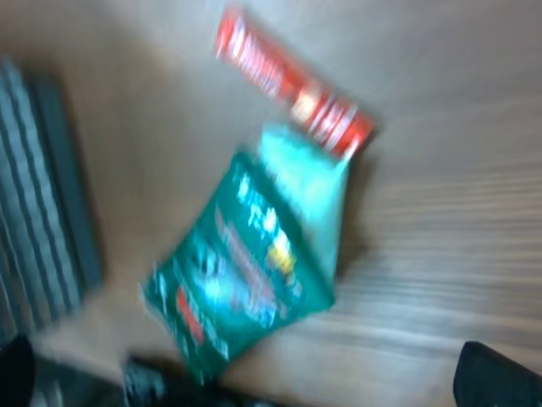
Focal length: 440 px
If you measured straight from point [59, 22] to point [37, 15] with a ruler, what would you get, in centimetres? Roughly 5.1 cm.
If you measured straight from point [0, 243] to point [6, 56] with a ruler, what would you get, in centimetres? Roughly 29.4 cm.
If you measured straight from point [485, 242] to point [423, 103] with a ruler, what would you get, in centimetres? Roughly 9.9 cm.
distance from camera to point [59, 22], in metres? Roughly 0.509 m from the viewpoint.
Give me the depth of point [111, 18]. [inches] 17.8 in, roughly.
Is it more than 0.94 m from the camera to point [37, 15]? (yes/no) no
